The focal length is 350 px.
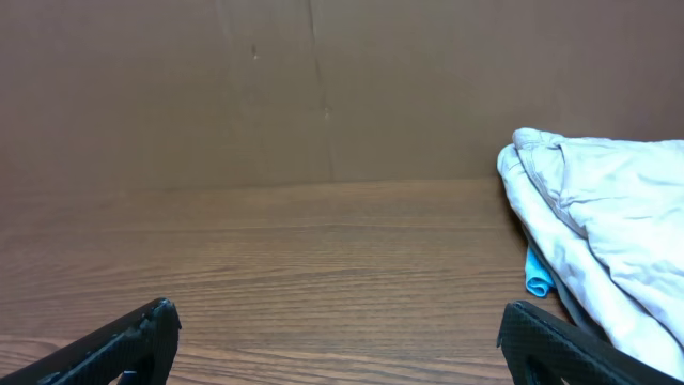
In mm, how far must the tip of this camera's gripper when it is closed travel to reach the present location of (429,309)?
273

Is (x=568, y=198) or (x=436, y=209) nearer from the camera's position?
(x=568, y=198)

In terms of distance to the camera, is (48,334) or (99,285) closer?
(48,334)

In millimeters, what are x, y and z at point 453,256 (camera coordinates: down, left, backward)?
(77, -137, -412)

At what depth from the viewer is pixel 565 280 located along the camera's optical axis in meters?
0.304

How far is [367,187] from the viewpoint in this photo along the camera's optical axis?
61.2cm

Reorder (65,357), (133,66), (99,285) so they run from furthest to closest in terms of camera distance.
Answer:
(133,66)
(99,285)
(65,357)

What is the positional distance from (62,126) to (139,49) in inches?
9.76

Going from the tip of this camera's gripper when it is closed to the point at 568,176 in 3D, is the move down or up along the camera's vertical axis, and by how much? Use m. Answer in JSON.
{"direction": "up", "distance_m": 0.051}

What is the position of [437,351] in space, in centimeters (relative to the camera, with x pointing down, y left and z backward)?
(13.7, -8.5, -29.6)

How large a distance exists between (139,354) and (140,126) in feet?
2.203

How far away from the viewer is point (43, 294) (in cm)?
42.5

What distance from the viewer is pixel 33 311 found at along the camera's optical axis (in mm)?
397

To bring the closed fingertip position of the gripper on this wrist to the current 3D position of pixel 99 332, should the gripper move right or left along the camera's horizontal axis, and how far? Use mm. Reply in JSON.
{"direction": "left", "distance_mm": 49}

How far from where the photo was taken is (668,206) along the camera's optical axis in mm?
317

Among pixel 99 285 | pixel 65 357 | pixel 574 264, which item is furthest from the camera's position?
pixel 99 285

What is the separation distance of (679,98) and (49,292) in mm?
915

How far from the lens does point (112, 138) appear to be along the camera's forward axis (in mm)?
664

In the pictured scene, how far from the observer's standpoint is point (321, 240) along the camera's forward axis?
474 millimetres

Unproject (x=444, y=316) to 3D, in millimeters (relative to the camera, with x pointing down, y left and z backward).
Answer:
(119, -100, -329)

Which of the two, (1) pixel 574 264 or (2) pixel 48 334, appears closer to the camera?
(1) pixel 574 264

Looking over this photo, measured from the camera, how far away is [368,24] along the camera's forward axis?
519 mm

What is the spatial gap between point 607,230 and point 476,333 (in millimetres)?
152

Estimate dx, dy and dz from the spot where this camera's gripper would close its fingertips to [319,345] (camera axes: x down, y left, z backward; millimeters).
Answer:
(105, 18, -219)

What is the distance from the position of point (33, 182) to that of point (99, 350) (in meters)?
0.914

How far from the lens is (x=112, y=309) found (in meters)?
0.387

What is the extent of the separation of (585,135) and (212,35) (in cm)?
62.0
